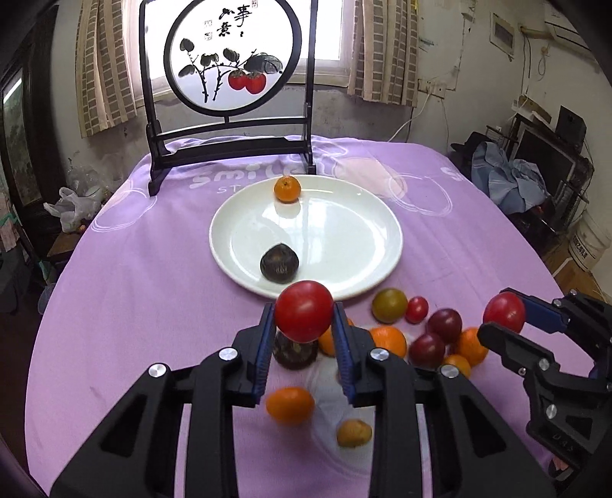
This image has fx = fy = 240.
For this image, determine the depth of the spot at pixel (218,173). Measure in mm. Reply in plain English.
454mm from the camera.
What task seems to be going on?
Moving fruit onto a plate
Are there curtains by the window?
Yes, patterned curtains hang on both sides of the window.
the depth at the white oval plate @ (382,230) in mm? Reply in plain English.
Its depth is about 324mm.
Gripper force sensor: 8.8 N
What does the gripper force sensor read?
The gripper force sensor reads 8.8 N.
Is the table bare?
No, it's covered with a cloth.
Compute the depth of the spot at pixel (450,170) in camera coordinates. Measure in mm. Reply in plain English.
Close to 514mm.
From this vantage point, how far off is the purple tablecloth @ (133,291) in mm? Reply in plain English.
I'd say 244mm.
